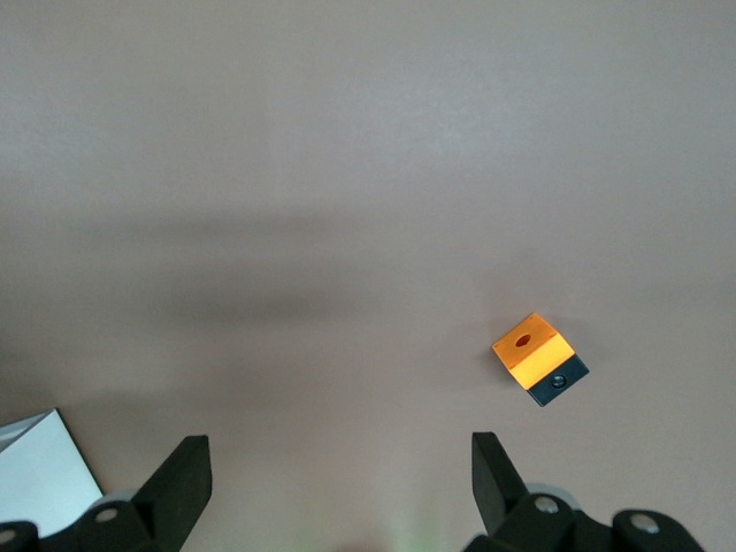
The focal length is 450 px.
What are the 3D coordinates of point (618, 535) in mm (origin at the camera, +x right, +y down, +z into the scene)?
(53, 56, 95)

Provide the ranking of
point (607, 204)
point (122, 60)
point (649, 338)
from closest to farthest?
point (122, 60) → point (607, 204) → point (649, 338)

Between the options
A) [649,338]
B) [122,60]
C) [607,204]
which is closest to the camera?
[122,60]

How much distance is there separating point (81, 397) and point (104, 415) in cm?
3.8

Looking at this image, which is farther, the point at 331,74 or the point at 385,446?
the point at 385,446

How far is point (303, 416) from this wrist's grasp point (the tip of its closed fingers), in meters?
0.47

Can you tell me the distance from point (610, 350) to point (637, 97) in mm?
315

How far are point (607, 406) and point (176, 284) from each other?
1.956ft

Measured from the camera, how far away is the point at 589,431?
2.032ft

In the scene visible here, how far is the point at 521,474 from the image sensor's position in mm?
635

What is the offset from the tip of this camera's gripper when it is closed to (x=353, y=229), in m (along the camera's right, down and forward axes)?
(-0.010, -0.118, 0.375)

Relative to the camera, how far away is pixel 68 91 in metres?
0.49

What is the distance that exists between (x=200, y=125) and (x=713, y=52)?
1.917ft

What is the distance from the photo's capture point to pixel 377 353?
0.58m

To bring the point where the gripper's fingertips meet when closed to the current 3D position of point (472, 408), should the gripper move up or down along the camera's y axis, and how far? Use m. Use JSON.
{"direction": "down", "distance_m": 0.119}

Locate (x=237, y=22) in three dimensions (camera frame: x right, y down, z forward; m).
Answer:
(-0.145, -0.277, 0.479)

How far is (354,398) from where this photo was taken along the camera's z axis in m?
0.60

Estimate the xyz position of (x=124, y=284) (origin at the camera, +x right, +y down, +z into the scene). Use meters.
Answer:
(-0.306, 0.009, 0.550)

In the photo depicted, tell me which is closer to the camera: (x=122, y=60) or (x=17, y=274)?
(x=122, y=60)

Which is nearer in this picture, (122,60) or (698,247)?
(122,60)

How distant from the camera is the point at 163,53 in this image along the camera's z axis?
48.5cm

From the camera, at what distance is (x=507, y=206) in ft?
1.76

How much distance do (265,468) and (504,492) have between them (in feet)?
1.91

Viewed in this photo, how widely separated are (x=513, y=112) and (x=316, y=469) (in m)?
0.53

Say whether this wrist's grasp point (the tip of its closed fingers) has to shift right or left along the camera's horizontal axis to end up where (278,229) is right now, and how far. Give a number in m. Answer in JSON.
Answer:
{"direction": "left", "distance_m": 0.100}

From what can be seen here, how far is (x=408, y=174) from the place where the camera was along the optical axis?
20.64 inches

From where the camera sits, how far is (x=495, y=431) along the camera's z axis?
61.6 centimetres
